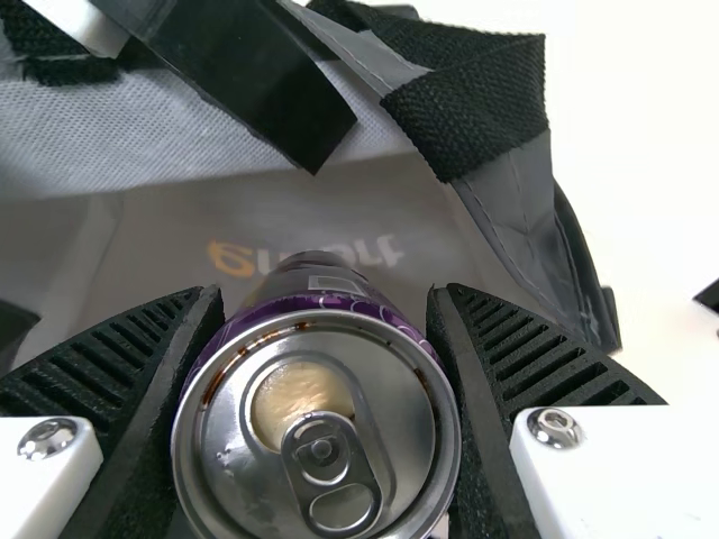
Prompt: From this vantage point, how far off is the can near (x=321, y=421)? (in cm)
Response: Looks like 7.9 centimeters.

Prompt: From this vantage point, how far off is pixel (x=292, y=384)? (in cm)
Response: Looks like 8.3 centimeters.

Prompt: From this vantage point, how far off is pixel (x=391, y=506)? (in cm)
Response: Looks like 8.5 centimeters.

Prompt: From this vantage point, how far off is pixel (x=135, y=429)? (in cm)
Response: Looks like 7.2 centimeters.

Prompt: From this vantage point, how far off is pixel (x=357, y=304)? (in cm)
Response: Looks like 8.8 centimeters.

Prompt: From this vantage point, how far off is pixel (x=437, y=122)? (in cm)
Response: Looks like 11.9 centimeters.

